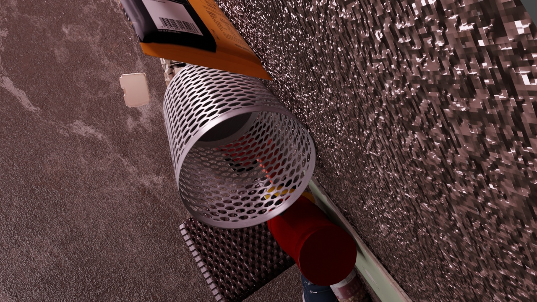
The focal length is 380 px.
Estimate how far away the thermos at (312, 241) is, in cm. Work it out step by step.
Edge pixels: (288, 207), (344, 279)
True span parallel to the image plane ≈ 13.3 cm
Span in pixels = √((344 − 288)² + (279 − 207)²) = 91 px
Depth = focal length × true span / span in pixels = 380 × 13.3 / 91 = 55.5 cm
